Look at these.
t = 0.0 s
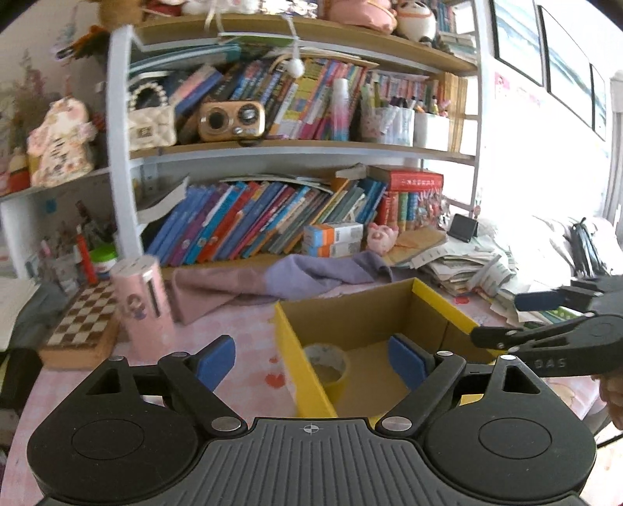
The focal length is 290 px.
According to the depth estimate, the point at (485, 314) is 55.9 cm from the camera.
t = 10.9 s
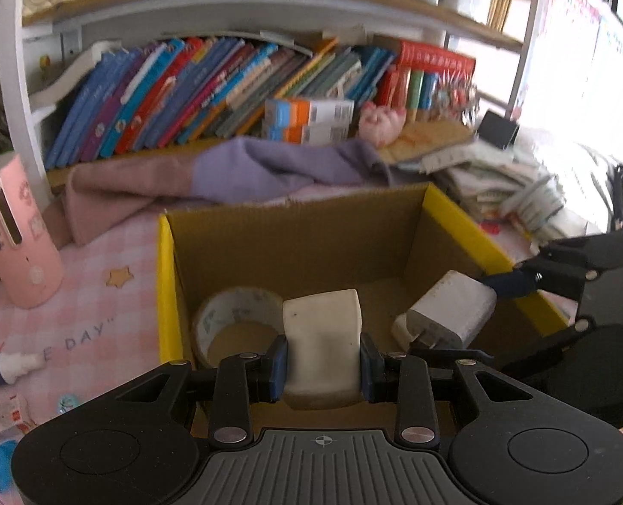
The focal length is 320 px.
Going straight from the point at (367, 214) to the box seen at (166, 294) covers 18.2 cm.
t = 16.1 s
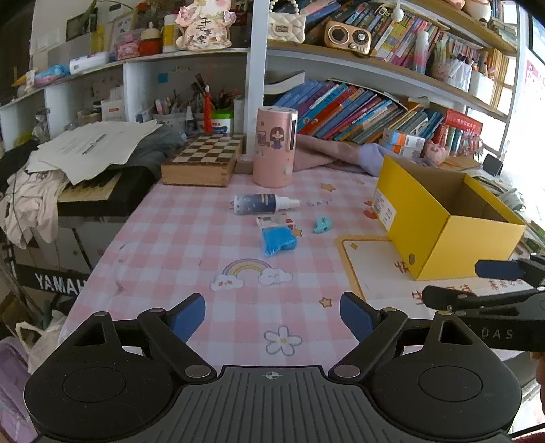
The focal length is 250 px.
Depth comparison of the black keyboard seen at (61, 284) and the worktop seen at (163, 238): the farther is the black keyboard.
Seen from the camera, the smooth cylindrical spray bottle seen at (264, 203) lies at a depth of 42.6 cm.
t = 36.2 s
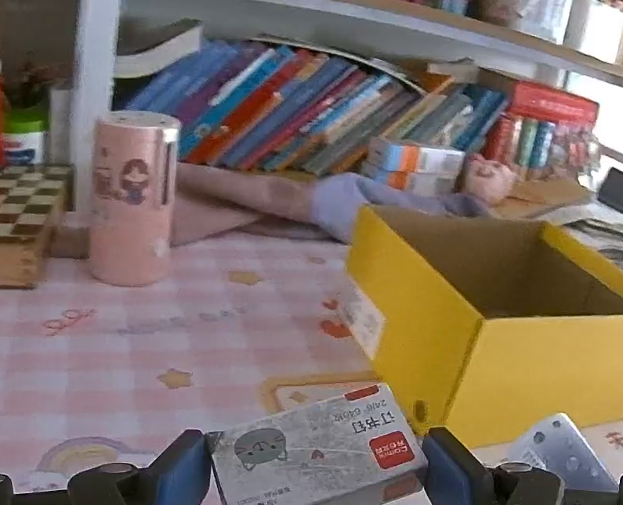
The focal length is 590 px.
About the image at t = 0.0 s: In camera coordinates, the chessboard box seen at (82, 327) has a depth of 40.0 cm.
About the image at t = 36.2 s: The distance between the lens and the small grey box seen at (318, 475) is 13.1 cm.
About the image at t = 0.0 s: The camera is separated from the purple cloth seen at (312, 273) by 65.8 cm.
